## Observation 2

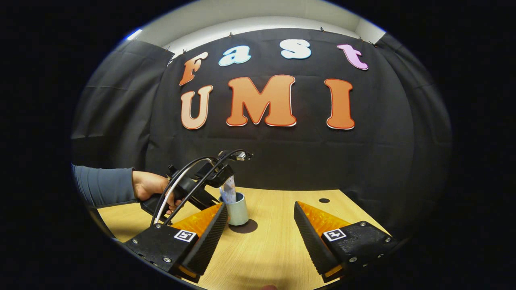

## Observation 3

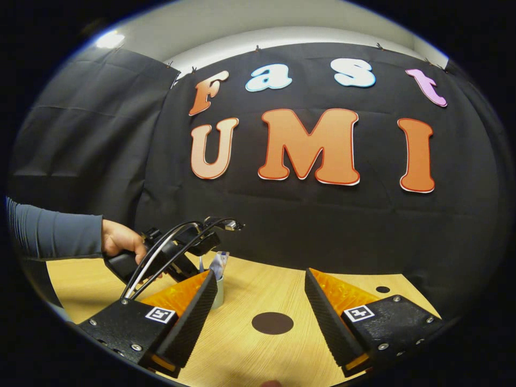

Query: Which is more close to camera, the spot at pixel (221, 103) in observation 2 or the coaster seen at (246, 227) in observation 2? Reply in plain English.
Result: The coaster seen at (246, 227) in observation 2 is closer to the camera.
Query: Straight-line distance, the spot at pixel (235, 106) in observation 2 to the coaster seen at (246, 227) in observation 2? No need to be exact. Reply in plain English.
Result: approx 62 centimeters
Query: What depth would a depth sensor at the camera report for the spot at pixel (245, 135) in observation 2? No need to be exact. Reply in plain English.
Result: Maybe 64 centimeters.
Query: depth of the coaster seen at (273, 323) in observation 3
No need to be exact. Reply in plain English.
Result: It's roughly 27 centimeters from the lens.
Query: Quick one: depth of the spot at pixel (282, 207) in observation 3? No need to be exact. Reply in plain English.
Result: 59 centimeters from the camera.
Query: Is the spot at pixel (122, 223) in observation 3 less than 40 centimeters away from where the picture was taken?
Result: nope
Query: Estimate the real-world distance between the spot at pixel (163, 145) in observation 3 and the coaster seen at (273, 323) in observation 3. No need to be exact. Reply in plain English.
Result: The distance is about 101 centimeters.
